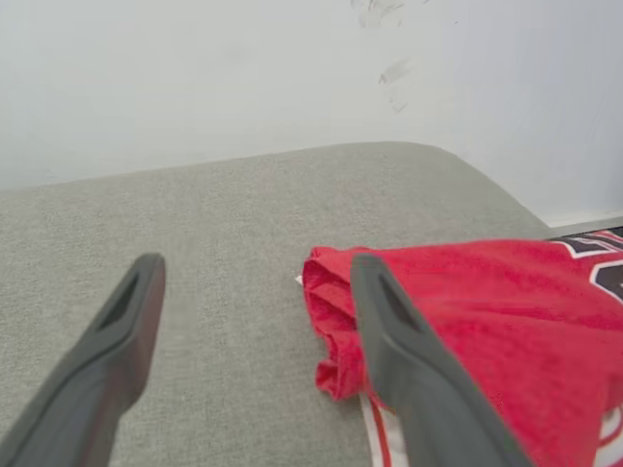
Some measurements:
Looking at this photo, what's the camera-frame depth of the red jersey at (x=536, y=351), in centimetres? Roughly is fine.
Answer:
20
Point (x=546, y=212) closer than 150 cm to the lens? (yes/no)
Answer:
yes
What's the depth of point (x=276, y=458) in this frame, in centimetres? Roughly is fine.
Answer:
20
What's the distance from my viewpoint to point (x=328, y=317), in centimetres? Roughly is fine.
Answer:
25
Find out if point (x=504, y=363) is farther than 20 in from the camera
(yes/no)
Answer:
no
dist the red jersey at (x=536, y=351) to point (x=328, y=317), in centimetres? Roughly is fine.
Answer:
10
